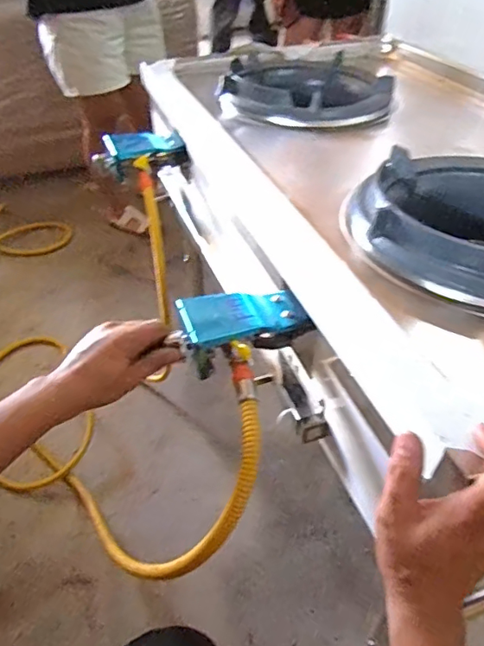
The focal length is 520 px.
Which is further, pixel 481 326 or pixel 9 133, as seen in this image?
pixel 9 133

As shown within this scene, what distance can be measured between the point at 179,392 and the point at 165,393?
37 mm

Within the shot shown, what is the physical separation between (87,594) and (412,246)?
87.3 cm

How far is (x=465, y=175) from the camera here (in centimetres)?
71.6

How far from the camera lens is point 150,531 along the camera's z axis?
1.076 meters

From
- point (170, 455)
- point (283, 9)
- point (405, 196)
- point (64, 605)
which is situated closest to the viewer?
point (405, 196)

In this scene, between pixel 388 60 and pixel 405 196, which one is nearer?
pixel 405 196

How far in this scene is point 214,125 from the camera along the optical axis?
3.063 feet

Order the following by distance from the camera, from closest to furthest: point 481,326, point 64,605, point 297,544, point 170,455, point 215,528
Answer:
point 215,528 → point 481,326 → point 64,605 → point 297,544 → point 170,455

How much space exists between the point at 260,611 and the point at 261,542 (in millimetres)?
137

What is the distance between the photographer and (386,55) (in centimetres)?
127.1

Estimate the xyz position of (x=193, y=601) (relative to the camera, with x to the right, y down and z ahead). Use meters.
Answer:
(-0.091, 0.518, 0.949)

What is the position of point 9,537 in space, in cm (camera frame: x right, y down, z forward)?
(-47.8, 44.0, 104.2)

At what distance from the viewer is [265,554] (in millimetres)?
1024

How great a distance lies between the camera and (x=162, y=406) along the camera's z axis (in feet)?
4.416

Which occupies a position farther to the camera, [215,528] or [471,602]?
[471,602]

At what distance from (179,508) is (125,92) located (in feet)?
4.708

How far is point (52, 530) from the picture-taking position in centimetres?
105.7

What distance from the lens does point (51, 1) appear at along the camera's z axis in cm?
145.8

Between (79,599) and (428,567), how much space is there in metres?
0.834

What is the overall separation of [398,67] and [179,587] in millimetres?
1245

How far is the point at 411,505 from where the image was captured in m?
0.357

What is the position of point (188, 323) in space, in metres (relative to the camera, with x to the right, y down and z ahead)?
(-0.059, 0.001, 0.570)
